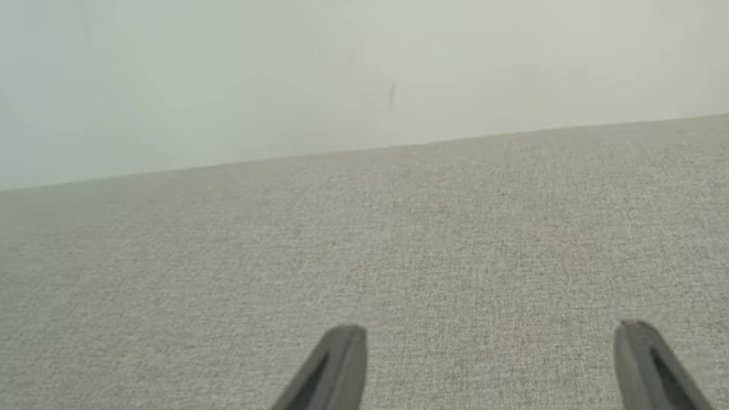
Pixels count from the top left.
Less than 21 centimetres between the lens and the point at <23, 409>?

no

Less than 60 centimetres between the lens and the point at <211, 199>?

yes

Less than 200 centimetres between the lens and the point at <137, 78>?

yes

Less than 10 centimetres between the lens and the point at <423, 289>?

no

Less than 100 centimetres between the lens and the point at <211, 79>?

yes

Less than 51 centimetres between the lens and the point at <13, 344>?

yes

